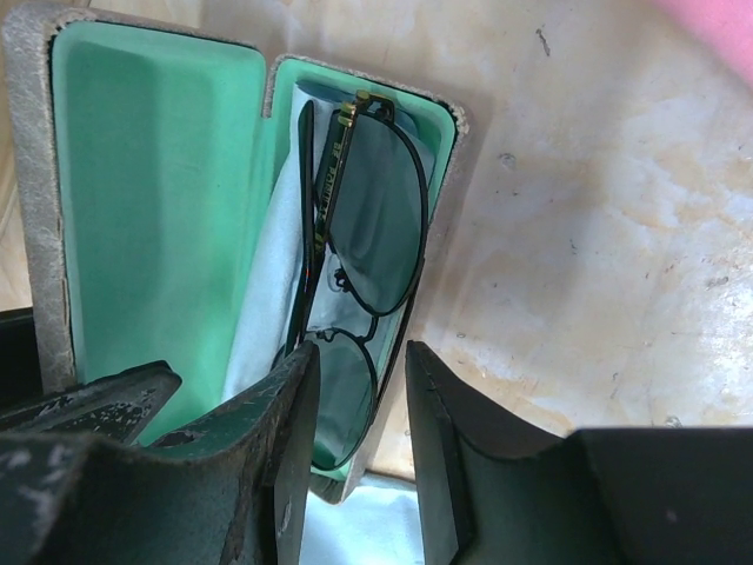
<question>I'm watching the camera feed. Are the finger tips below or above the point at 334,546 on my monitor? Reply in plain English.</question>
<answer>The finger tips appear above the point at 334,546 in the picture.</answer>
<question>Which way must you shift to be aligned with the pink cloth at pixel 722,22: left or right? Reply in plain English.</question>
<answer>For alignment with the pink cloth at pixel 722,22, the direction of travel is right.</answer>
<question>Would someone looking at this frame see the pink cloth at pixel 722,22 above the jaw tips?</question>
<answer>Yes.</answer>
